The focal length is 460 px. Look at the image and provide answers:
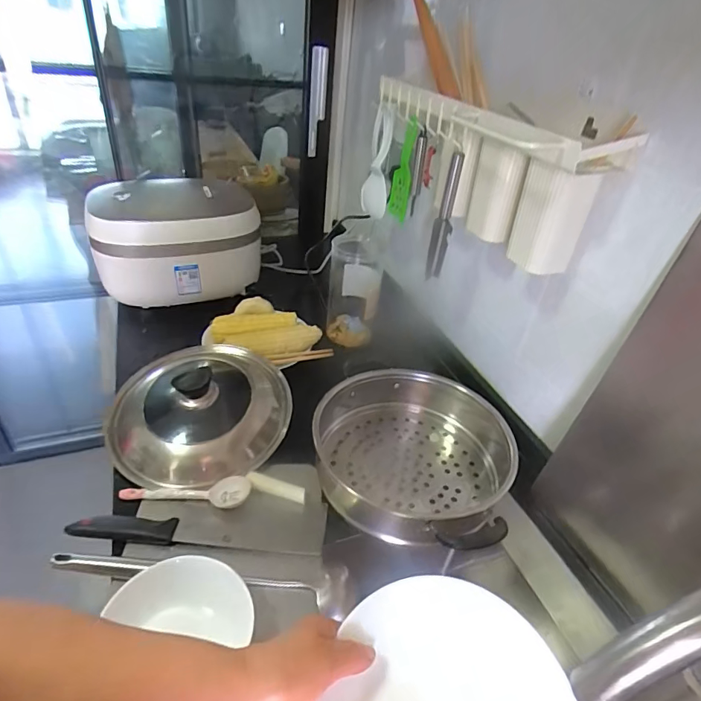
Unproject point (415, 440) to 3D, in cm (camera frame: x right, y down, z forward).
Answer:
(10.2, 14.1, 72.2)

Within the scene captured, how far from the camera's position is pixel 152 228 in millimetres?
816

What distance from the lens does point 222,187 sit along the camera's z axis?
98.5 centimetres

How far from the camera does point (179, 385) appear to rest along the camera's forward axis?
64.6 centimetres

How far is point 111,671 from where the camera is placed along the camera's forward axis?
29.2 centimetres

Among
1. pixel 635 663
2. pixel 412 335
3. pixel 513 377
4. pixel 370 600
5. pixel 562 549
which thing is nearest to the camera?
pixel 635 663

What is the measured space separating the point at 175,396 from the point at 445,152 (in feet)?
1.830

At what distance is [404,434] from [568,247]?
0.359 m

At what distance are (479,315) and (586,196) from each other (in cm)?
28.2

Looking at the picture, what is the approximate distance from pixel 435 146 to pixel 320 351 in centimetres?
37.7

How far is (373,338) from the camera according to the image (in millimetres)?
889

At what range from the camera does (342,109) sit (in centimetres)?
122.8

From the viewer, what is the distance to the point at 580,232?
54.9cm

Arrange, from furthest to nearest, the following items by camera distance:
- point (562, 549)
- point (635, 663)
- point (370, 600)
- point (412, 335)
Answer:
point (412, 335) > point (562, 549) > point (370, 600) > point (635, 663)

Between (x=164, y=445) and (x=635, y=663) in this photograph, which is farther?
(x=164, y=445)

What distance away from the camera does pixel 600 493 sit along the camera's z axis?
0.600 metres

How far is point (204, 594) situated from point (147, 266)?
2.020 feet

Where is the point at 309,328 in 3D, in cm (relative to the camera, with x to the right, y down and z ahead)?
(-7.4, -3.9, 82.2)

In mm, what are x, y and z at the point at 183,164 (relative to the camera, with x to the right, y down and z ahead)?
(-549, -613, 1512)

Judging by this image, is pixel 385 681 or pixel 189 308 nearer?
pixel 385 681

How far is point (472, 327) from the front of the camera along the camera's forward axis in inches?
31.01

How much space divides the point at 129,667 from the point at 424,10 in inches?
33.01
